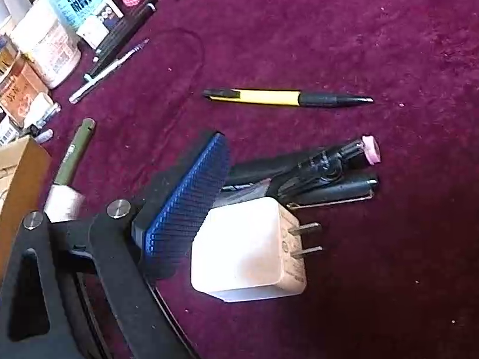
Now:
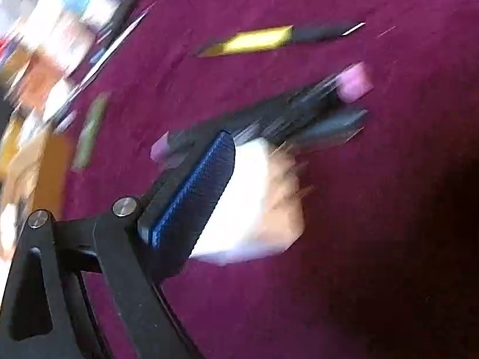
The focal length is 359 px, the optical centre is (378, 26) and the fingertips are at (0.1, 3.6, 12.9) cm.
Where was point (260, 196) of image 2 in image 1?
[268, 232]
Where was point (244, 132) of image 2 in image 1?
[257, 185]
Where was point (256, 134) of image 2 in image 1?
[270, 189]
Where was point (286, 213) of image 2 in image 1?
[294, 262]
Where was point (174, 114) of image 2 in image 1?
[173, 153]
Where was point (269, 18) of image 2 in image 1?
[282, 75]
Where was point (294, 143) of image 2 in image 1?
[306, 202]
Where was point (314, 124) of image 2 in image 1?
[326, 187]
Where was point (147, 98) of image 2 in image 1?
[143, 130]
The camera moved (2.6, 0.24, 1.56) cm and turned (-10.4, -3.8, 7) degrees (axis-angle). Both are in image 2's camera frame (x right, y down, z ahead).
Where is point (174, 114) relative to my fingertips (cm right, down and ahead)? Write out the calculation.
Same point in image 1: (173, 153)
Lens distortion: large, but it has little effect on this depth
With the camera's turn undone = (173, 153) rotated by (10.4, 3.8, -7) degrees = (224, 101)
Disparity in x = 224 - 174 = 50 px
Pixels from centre = 224 - 378 = -154 px
Depth = (focal length × move right - pixels from centre × move ahead) / disparity = (359 × 2.6 - (-154) × 1.56) / 50 = (933.4 - (-240.24)) / 50 = 1173.64 / 50 = 23.5 cm
Right of the camera ≈ -15.5 cm
Down from the camera ≈ 6.6 cm
Offset = (right, down, depth) - fingertips = (-15.5, 6.6, 23.5) - (0.1, 3.6, 12.9) = (-15.6, 3.0, 10.6) cm
Between the fingers? no
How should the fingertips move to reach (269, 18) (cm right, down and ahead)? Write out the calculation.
Same point in image 1: (282, 75)
Lens distortion: small
With the camera's turn undone = (282, 75) rotated by (10.4, 3.8, -7) degrees = (311, 19)
Disparity in x = 311 - 269 = 42 px
Pixels from centre = 311 - 378 = -67 px
Depth = (focal length × move right - pixels from centre × move ahead) / disparity = (359 × 2.6 - (-67) × 1.56) / 42 = (933.4 - (-104.52)) / 42 = 1037.92 / 42 = 24.7 cm
Right of the camera ≈ -7.8 cm
Down from the camera ≈ -0.6 cm
Offset = (right, down, depth) - fingertips = (-7.8, -0.6, 24.7) - (0.1, 3.6, 12.9) = (-7.9, -4.2, 11.8) cm
Between the fingers? no
